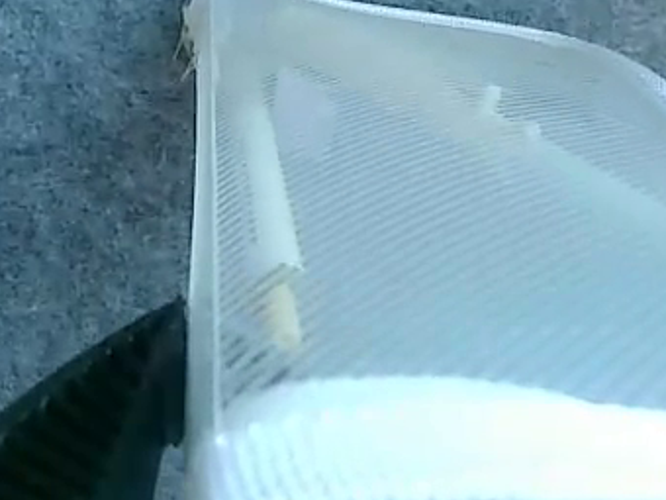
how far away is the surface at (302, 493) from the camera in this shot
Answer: It's 9.3 cm away.
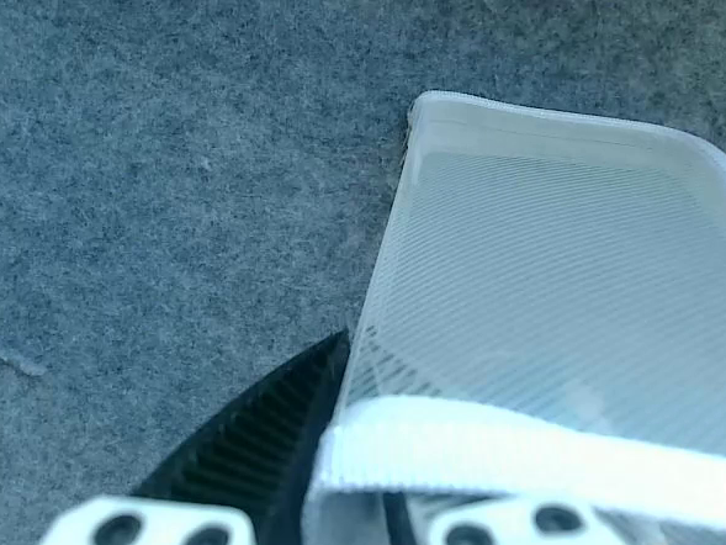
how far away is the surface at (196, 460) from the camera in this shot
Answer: It's 9.1 cm away.
